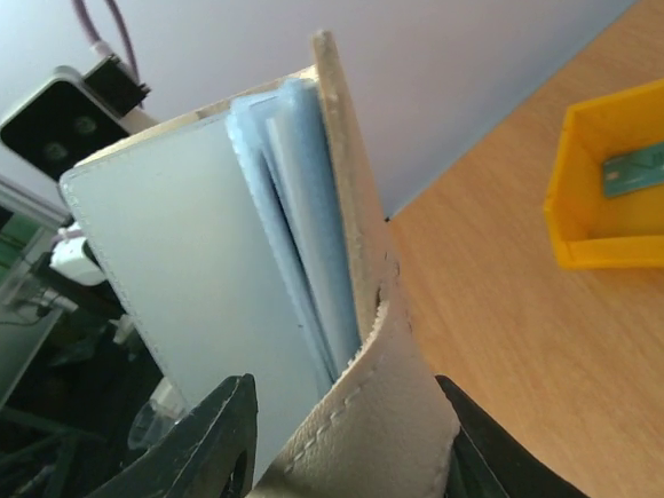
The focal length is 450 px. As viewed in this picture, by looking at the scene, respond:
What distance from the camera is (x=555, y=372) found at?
0.436m

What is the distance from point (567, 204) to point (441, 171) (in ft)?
1.169

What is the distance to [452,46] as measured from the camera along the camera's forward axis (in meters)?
0.678

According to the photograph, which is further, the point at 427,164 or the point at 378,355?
the point at 427,164

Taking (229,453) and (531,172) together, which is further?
(531,172)

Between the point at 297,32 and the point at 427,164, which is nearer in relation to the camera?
the point at 297,32

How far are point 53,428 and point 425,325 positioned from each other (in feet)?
10.826

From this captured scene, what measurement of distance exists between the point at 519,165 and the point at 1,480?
3.470m

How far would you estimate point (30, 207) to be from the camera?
714mm

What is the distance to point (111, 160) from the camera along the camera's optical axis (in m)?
0.100

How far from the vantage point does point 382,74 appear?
688 mm

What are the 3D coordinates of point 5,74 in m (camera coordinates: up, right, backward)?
(0.239, -0.450, -0.610)

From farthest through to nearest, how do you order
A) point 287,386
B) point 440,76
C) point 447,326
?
1. point 440,76
2. point 447,326
3. point 287,386

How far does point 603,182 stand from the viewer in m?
0.497

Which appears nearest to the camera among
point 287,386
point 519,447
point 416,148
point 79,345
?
point 519,447

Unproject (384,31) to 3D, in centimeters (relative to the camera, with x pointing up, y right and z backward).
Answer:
(31.9, 7.7, -65.1)

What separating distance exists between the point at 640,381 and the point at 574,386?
5.5 centimetres

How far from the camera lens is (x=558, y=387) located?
42.6 cm

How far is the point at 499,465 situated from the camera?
0.193 ft

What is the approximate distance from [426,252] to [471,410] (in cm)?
60.3

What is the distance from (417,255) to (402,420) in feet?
2.005

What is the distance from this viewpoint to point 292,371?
123 mm

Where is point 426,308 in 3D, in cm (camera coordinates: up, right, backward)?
(-8.0, 12.7, -60.7)
